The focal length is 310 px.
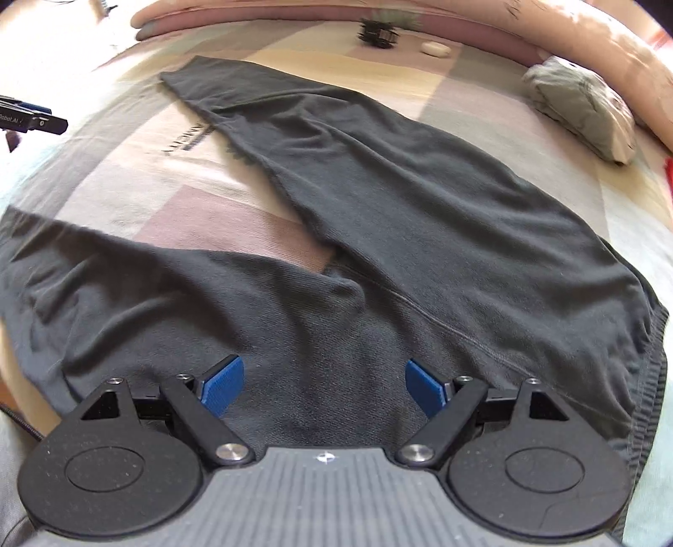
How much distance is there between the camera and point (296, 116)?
0.301 meters

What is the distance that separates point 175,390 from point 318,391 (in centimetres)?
10.2

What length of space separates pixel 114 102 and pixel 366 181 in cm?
56.4

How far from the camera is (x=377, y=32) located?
0.426 metres

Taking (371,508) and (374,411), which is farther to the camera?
(374,411)

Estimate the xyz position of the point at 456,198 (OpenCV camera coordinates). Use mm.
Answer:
(105, -74, 232)

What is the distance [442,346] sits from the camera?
179mm

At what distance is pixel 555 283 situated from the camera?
0.190 meters

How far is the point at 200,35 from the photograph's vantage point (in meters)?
0.609

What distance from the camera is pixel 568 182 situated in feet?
0.838

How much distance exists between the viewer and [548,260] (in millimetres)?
198

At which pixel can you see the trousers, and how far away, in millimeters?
(421, 218), 229 millimeters

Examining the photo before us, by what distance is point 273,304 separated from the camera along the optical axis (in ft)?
0.656

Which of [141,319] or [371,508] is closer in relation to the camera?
[371,508]

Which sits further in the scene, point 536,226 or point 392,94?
point 392,94

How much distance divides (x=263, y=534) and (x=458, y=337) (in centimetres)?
17.1

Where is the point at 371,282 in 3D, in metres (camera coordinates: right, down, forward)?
(0.028, -0.005, 0.198)

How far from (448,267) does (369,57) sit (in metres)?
0.426
